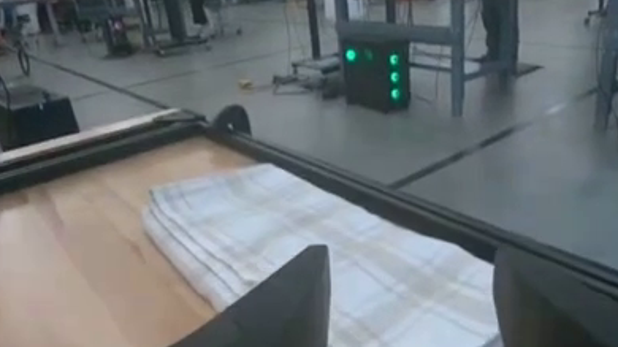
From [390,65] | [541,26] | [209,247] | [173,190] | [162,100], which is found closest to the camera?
[209,247]

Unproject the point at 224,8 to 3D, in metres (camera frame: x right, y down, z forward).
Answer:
(-0.879, -1.732, 5.581)

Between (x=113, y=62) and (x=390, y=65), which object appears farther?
(x=113, y=62)

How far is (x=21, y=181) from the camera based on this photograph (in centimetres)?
67.5

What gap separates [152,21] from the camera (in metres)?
5.628

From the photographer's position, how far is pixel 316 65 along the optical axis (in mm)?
4283

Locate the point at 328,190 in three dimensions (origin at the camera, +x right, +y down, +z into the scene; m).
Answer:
(0.022, 0.019, 0.549)

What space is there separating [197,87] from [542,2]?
3304 mm

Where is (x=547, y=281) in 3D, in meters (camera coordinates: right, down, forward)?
(0.041, 0.018, 0.084)

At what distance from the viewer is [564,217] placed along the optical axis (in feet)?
7.147

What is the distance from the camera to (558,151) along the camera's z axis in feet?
9.368

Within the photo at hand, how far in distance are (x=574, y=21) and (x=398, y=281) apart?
17.076 ft

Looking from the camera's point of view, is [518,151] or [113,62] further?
[113,62]

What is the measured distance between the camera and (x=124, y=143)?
75.4 cm

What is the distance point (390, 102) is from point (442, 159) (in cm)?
105.0

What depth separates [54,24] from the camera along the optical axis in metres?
5.479

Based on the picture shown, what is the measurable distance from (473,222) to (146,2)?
18.457 ft

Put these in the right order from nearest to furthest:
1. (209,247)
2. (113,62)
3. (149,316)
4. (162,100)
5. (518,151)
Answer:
1. (149,316)
2. (209,247)
3. (518,151)
4. (162,100)
5. (113,62)

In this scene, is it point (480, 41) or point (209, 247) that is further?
point (480, 41)

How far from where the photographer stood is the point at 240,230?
1.526ft

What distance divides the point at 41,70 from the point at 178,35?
1323 millimetres

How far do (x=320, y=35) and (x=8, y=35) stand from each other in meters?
2.966

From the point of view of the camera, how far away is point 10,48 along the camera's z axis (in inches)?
205.49
